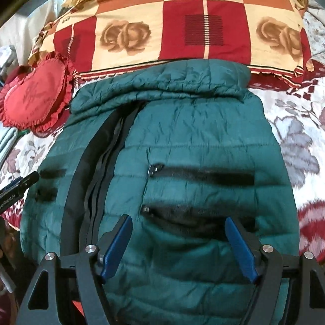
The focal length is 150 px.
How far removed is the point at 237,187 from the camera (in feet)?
0.44

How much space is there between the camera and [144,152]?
0.631 feet

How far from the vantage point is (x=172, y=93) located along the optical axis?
0.26 metres

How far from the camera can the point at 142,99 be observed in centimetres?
27.3

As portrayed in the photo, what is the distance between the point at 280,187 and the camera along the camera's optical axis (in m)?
0.12

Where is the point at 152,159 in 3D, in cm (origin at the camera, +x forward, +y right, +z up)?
(18.2, -1.3, 0.3)

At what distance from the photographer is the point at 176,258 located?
0.12m

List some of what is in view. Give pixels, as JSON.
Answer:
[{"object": "rose-print pillow", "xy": [200, 32]}]

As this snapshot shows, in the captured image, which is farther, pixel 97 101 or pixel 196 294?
pixel 97 101

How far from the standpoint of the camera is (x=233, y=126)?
0.590ft

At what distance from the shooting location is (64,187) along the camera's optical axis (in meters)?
0.20

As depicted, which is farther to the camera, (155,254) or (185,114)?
(185,114)

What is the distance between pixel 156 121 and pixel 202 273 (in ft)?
0.66

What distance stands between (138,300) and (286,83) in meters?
0.57

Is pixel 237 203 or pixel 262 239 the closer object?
pixel 262 239

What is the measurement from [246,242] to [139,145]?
16.9 cm

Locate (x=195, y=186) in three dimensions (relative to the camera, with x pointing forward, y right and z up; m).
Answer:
(0.148, 0.032, -0.023)

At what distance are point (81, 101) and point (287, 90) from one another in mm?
538
